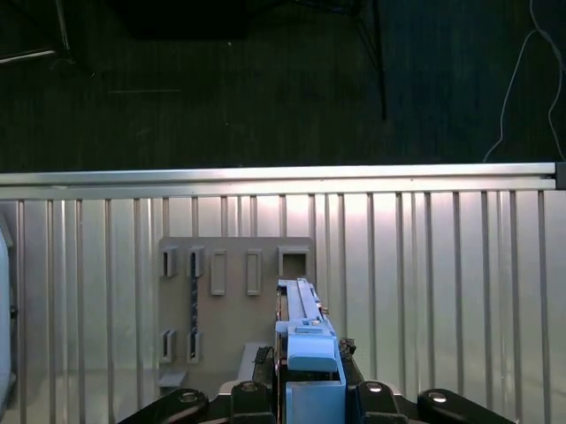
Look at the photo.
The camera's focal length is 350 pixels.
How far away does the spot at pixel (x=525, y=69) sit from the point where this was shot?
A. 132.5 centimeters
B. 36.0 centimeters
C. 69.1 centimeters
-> A
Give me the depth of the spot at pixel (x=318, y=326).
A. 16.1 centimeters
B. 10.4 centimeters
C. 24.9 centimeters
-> A
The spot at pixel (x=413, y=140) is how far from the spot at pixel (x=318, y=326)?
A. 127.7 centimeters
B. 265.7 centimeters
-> A
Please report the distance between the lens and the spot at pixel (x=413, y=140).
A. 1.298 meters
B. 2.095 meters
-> A
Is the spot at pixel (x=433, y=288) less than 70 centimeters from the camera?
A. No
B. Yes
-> B
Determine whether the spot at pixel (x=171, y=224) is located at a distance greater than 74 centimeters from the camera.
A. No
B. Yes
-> A
